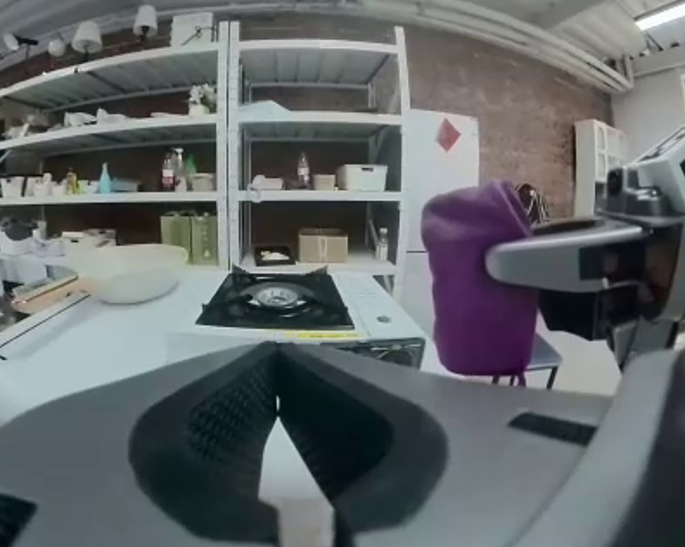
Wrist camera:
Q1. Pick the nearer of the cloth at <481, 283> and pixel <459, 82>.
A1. the cloth at <481, 283>

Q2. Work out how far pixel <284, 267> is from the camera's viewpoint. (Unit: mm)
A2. approximately 1428 mm

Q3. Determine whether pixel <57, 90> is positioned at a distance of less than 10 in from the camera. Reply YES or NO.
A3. NO

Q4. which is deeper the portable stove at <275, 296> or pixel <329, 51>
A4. pixel <329, 51>

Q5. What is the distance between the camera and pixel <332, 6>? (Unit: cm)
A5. approximately 139.4 cm

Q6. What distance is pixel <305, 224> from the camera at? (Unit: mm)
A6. approximately 2022 mm

